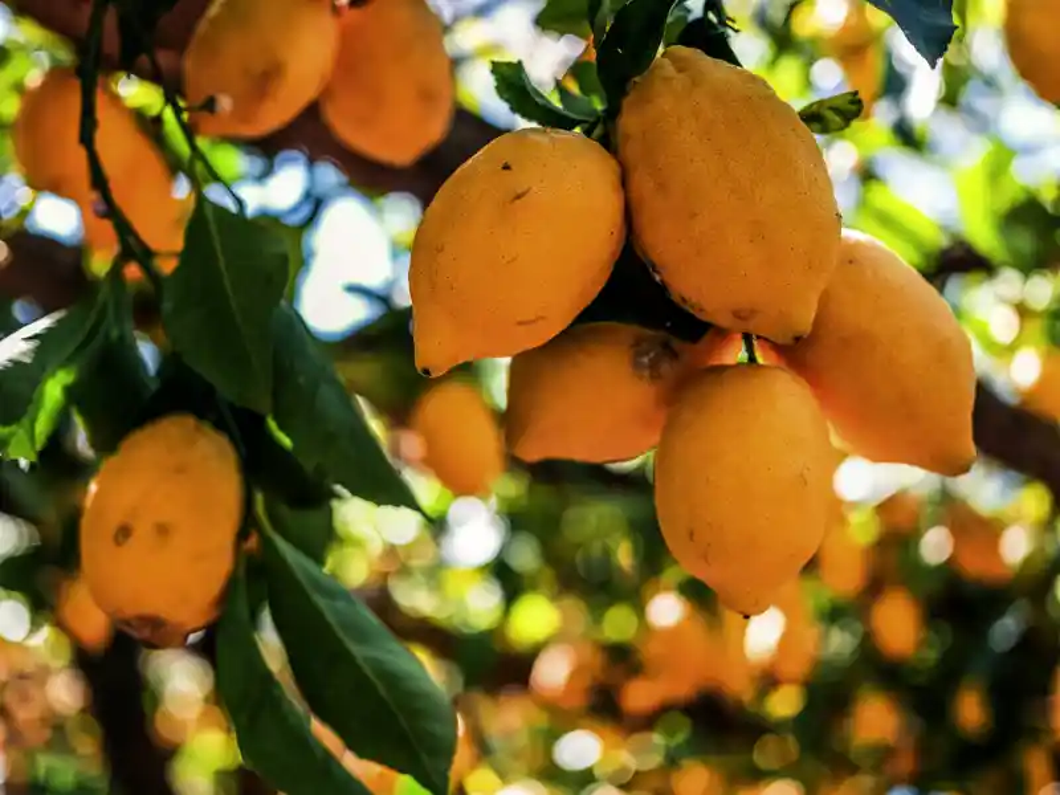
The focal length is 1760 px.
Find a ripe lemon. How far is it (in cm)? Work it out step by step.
Pixel: (726, 195)
Edge pixels: (663, 54), (793, 338)
Size in the image = sqrt((793 - 663)**2 + (338 - 54)**2) = 312 px
Actual size ~ 8.7 cm
Depth = focal length * actual size / size in the image = 1760 * 8.7 / 312 = 49.1 cm
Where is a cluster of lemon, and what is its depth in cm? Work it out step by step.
Pixel: (732, 277)
Edge pixels: (469, 162), (962, 472)
Size in the image = sqrt((962 - 469)**2 + (472 - 162)**2) = 582 px
Actual size ~ 16.6 cm
Depth = focal length * actual size / size in the image = 1760 * 16.6 / 582 = 50.2 cm
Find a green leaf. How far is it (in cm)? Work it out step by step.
Pixel: (228, 302)
Edge pixels: (220, 207), (233, 400)
Size in the image = sqrt((233 - 220)**2 + (400 - 207)**2) = 193 px
Actual size ~ 6.6 cm
Depth = focal length * actual size / size in the image = 1760 * 6.6 / 193 = 60.2 cm
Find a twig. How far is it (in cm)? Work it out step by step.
Pixel: (190, 131)
Edge pixels: (146, 41), (243, 215)
Size in the image = sqrt((243 - 146)**2 + (215 - 41)**2) = 199 px
Actual size ~ 7.4 cm
Depth = focal length * actual size / size in the image = 1760 * 7.4 / 199 = 65.4 cm
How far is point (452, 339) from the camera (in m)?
0.500
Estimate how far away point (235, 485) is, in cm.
61.2
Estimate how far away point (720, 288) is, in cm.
49.0
